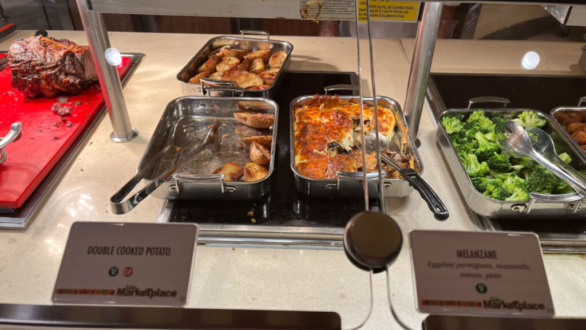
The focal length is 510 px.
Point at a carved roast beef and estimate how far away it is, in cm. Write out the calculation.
Pixel: (49, 66)
Edge pixels: (9, 63), (95, 71)
Apparent size = √((95 − 9)² + (71 − 63)²) = 86 px
Physical size ≈ 21.0 cm
Depth = focal length × physical size / apparent size = 510 × 21.0 / 86 = 124.5 cm
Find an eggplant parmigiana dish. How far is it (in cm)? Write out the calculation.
Pixel: (340, 138)
Edge pixels: (295, 132), (412, 157)
Apparent size = √((412 − 295)² + (157 − 132)²) = 120 px
Physical size ≈ 25.0 cm
Depth = focal length × physical size / apparent size = 510 × 25.0 / 120 = 106.2 cm
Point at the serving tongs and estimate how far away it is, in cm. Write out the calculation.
Pixel: (166, 173)
Edge pixels: (113, 209), (219, 122)
Apparent size = √((219 − 113)² + (209 − 122)²) = 137 px
Physical size ≈ 24.3 cm
Depth = focal length × physical size / apparent size = 510 × 24.3 / 137 = 90.5 cm
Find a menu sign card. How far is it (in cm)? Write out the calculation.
Pixel: (126, 264)
Edge pixels: (59, 271), (192, 257)
Apparent size = √((192 − 59)² + (271 − 257)²) = 134 px
Physical size ≈ 16.5 cm
Depth = focal length × physical size / apparent size = 510 × 16.5 / 134 = 62.8 cm
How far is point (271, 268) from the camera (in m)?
0.87
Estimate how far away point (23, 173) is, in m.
0.99
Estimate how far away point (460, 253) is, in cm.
62.0
